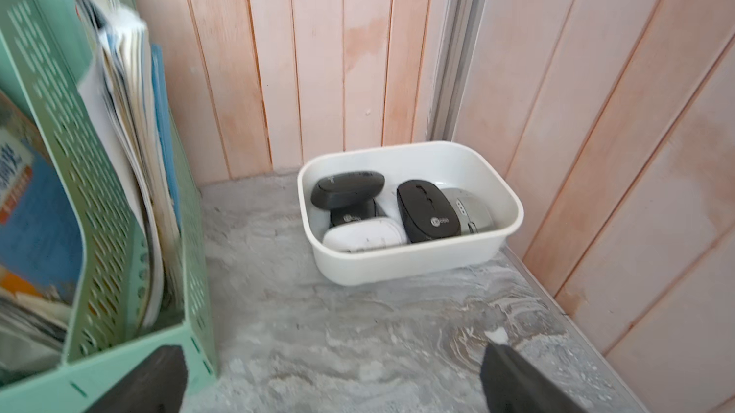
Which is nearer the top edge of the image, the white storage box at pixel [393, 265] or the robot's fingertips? the white storage box at pixel [393, 265]
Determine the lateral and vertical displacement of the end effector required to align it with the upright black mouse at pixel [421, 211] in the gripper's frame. 3.6 in to the right / 4.6 in down
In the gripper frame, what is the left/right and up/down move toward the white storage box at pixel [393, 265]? 2.1 in to the right / 5.7 in down
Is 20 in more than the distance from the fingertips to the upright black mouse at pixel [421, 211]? yep
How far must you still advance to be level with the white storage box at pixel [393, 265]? 8.1 in
